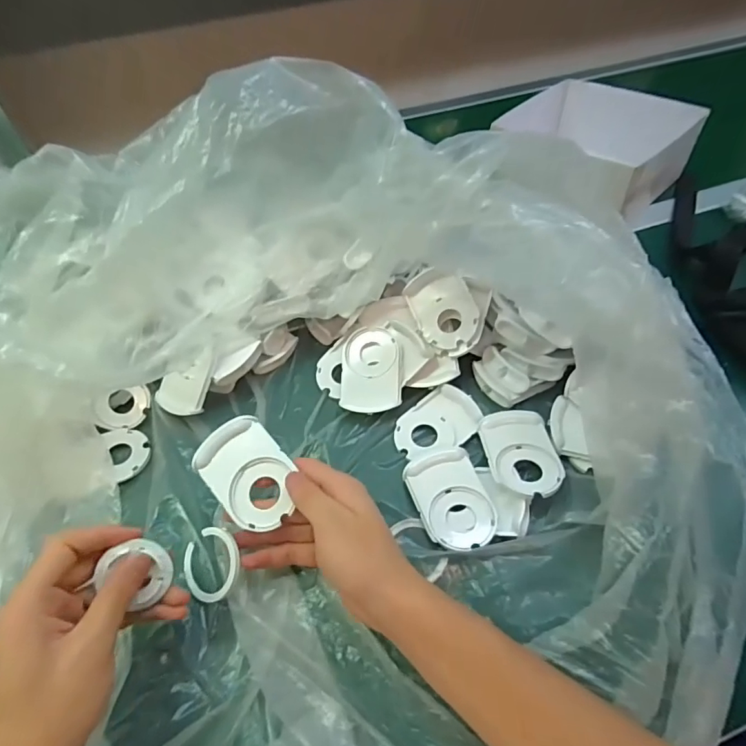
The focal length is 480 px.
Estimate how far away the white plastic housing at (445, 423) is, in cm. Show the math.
Opposite edges: (400, 451), (468, 395)
Actual size ~ 7.9 cm
Apparent size = sqrt((468 - 400)**2 + (451 - 395)**2) = 88 px
Distance from the camera = focal length * actual size / apparent size = 480 * 7.9 / 88 = 43.1 cm
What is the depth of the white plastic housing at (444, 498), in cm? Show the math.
Opposite edges: (431, 453), (473, 548)
Actual size ~ 8.2 cm
Apparent size = sqrt((473 - 431)**2 + (548 - 453)**2) = 104 px
Distance from the camera = focal length * actual size / apparent size = 480 * 8.2 / 104 = 37.8 cm
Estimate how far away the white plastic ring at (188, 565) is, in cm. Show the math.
Opposite edges: (212, 526), (212, 603)
Actual size ~ 5.6 cm
Apparent size = 603 - 526 = 77 px
Distance from the camera = focal length * actual size / apparent size = 480 * 5.6 / 77 = 34.9 cm
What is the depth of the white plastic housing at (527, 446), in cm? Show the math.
Opposite edges: (485, 417), (553, 494)
Actual size ~ 8.6 cm
Apparent size = sqrt((553 - 485)**2 + (494 - 417)**2) = 103 px
Distance from the camera = focal length * actual size / apparent size = 480 * 8.6 / 103 = 40.1 cm
